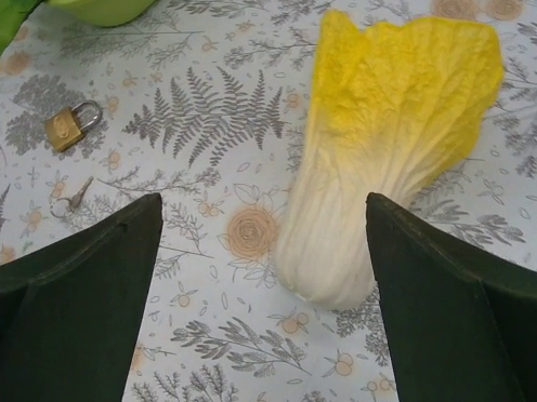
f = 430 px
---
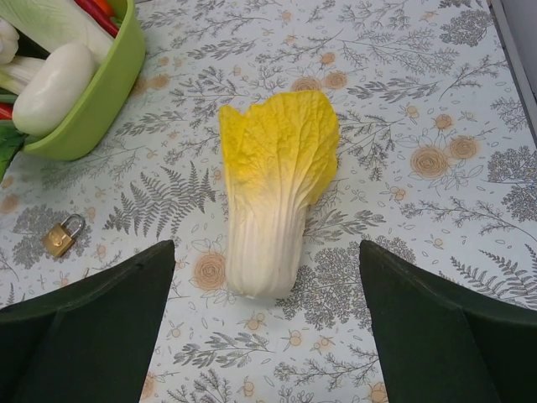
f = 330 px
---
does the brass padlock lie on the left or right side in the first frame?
left

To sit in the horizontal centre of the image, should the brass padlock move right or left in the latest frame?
right

